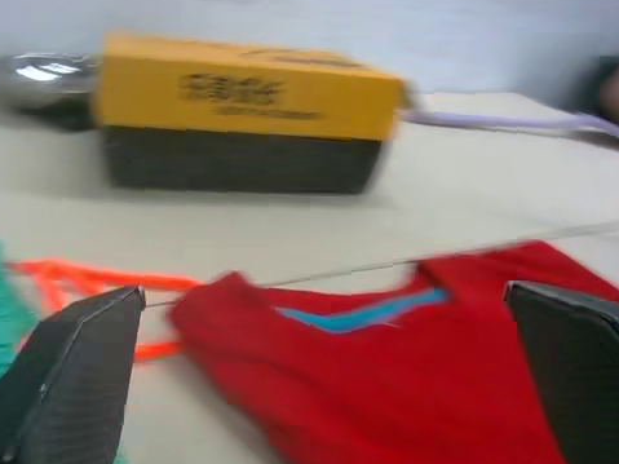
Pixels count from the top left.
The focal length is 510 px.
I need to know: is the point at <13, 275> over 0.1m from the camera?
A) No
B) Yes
B)
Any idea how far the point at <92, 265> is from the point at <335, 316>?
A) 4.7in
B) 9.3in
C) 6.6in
A)
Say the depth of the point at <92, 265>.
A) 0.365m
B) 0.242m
B)
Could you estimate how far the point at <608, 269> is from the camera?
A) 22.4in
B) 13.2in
B)
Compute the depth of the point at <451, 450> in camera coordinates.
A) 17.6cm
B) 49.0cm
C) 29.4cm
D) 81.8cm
A)
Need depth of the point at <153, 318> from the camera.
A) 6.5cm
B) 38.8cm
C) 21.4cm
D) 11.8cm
C)
